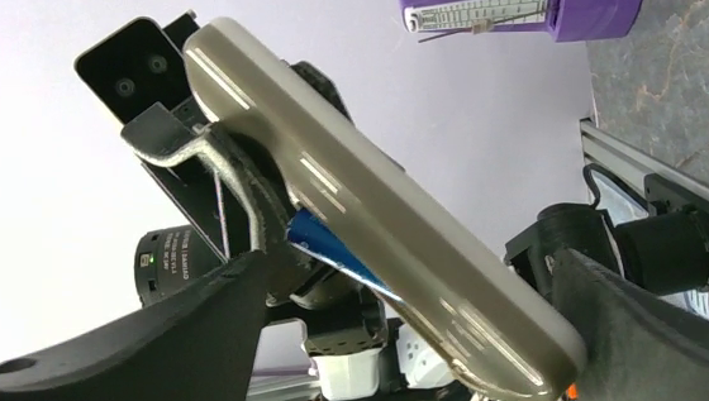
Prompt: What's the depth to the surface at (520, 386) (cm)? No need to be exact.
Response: 11

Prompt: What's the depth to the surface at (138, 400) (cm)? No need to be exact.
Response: 9

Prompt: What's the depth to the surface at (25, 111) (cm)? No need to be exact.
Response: 74

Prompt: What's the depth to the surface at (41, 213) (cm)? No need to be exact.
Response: 78

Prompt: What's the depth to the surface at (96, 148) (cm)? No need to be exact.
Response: 75

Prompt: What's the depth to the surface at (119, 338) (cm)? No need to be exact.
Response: 9

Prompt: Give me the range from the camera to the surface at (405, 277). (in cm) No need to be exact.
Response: 13

